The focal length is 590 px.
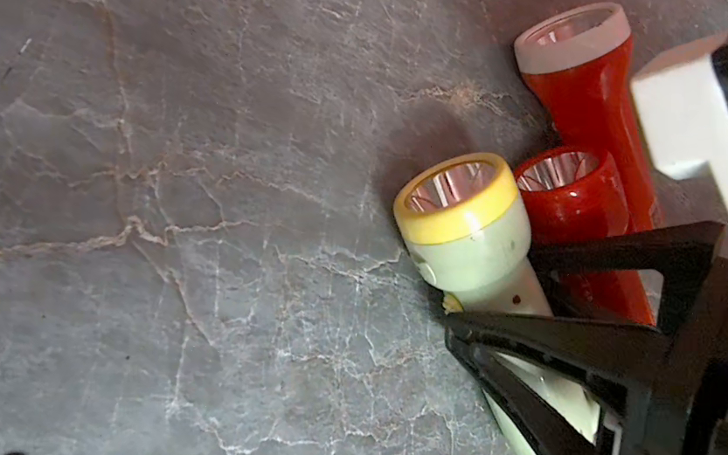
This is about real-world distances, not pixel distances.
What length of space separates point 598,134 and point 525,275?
0.080 metres

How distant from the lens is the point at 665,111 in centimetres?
15.2

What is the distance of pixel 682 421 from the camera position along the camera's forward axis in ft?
0.541

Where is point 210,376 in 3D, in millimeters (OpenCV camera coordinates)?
(-50, 43, 194)

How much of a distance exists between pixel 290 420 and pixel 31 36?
0.466 feet

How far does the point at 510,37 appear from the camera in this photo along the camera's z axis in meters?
0.278

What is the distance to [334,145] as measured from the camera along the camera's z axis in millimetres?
220

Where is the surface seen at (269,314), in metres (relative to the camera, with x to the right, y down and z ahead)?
(-0.033, 0.027, 0.206)

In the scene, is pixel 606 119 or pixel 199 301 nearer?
pixel 199 301

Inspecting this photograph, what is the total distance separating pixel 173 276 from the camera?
0.186m

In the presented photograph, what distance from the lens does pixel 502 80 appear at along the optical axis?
0.275m

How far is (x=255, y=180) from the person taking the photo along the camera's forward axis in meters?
0.202

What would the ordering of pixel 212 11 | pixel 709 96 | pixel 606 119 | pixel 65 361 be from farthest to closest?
pixel 606 119
pixel 212 11
pixel 65 361
pixel 709 96

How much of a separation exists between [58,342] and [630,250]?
0.647 ft

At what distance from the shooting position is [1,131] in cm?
15.5

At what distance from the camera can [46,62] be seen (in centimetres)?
16.1

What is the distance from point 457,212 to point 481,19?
10.8cm

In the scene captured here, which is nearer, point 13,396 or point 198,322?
point 13,396

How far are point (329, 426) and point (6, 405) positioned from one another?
105 mm

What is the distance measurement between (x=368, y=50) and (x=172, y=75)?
0.081 m

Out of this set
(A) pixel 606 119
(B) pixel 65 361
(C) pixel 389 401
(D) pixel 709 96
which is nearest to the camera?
(D) pixel 709 96

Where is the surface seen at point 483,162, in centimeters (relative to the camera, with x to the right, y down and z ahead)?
(4.4, -2.4, 22.2)

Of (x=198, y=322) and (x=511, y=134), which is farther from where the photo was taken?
(x=511, y=134)
